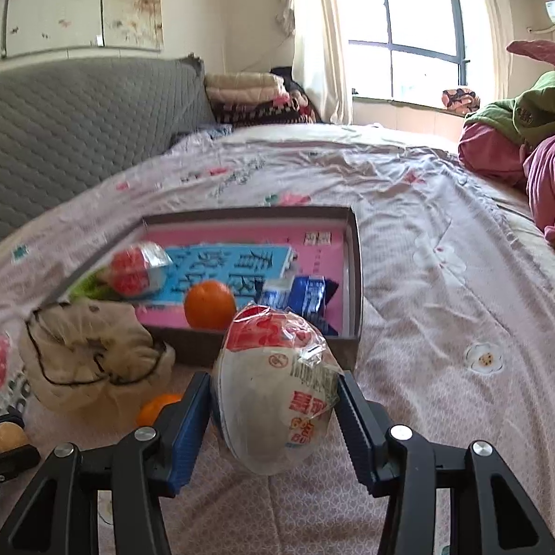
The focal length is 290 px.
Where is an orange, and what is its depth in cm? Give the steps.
Location: (210, 302)
Edges: (184, 304), (236, 304)
Apparent span = 236 - 184 = 52 px
Actual span ≈ 3.9 cm
Depth = focal length × actual span / apparent span = 290 × 3.9 / 52 = 21.8 cm
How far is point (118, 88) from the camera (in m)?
0.825
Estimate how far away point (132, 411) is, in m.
0.150
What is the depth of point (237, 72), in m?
2.081
